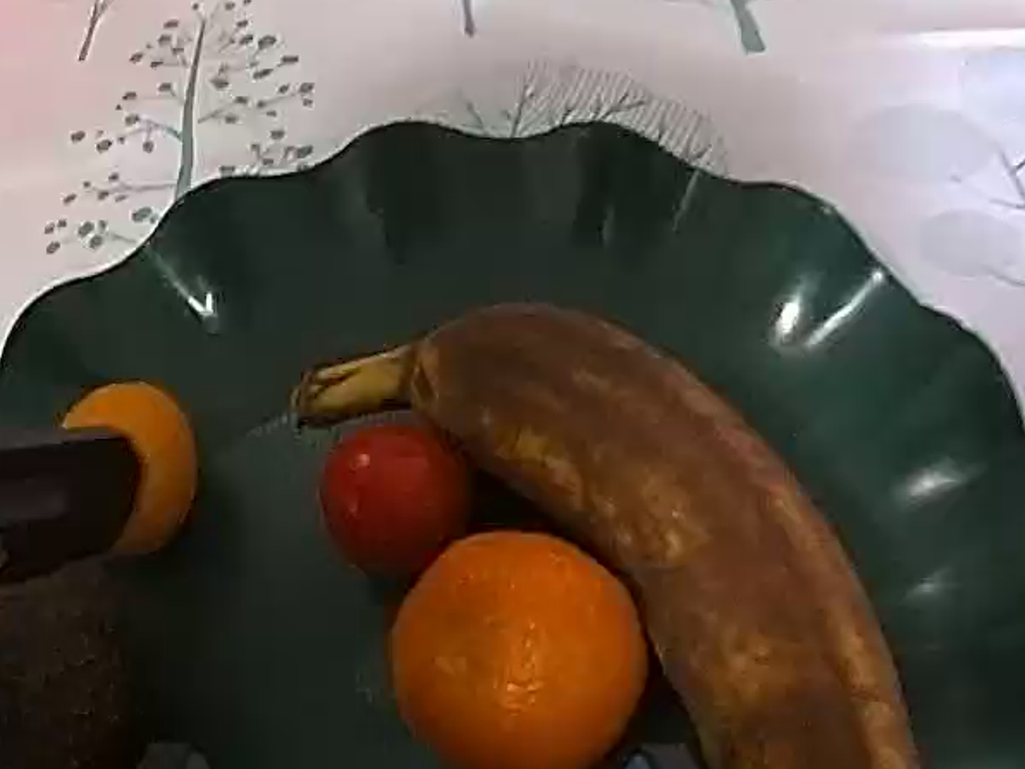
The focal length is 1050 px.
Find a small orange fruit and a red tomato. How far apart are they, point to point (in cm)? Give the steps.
Small orange fruit: at (520, 659), depth ≈ 15.2 cm
Red tomato: at (396, 480), depth ≈ 18.4 cm
Gap in the image plane ≈ 3.2 cm
Depth gap = 18.4 − 15.2 = 3.2 cm
Total distance = √(gap in the image plane² + depth gap²) = √(3.2² + 3.2²) = 4.5 cm
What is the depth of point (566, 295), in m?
0.212
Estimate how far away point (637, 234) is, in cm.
20.9
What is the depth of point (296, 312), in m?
0.227
